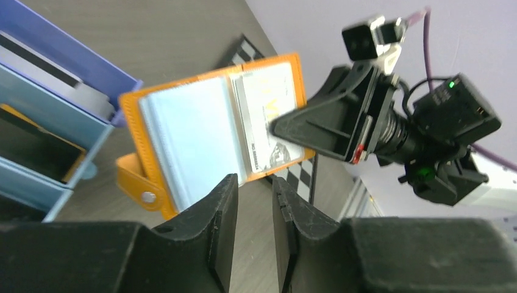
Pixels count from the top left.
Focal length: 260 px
Q1. how far do the fingers have to go forward to get to the pale credit card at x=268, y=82
A1. 4.3 inches

Q2. Determine if the pale credit card is positioned left of the end effector. (yes/no)
A2. no

